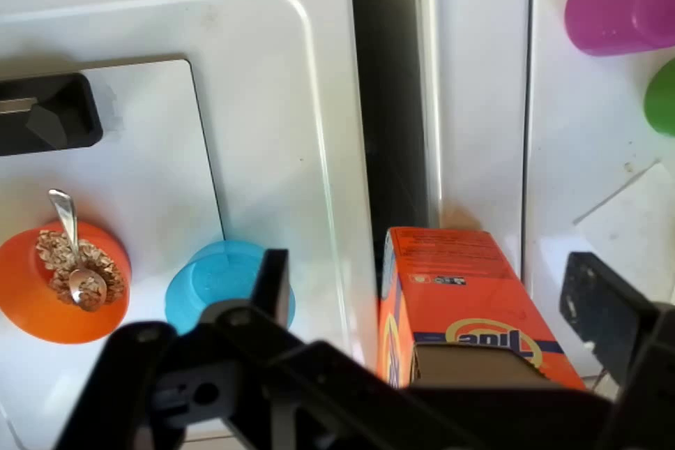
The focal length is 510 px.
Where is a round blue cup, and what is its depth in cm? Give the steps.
Pixel: (205, 274)
Edge pixels: (165, 307), (264, 250)
Apparent span = sqrt((264 - 165)**2 + (307 - 250)**2) = 114 px
Real span ~ 10.4 cm
Depth = focal length * real span / apparent span = 510 * 10.4 / 114 = 46.5 cm
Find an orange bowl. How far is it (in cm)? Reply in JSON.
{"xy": [12, 281], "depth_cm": 47.1}
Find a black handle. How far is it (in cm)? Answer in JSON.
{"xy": [9, 116], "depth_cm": 43.1}
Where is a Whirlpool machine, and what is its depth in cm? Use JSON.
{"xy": [267, 65], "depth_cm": 43.9}
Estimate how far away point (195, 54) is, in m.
0.434
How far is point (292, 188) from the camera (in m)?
0.484
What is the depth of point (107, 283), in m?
0.497
